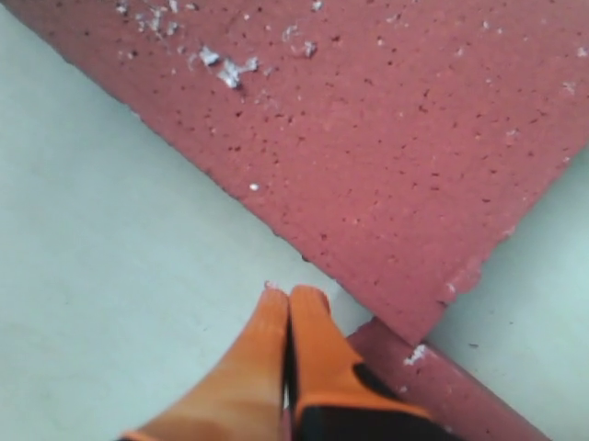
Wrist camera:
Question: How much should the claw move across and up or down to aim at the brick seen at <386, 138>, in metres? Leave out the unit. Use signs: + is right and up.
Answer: 0.029, 0.042

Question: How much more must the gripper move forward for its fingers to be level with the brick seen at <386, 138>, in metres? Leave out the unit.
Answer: 0.033

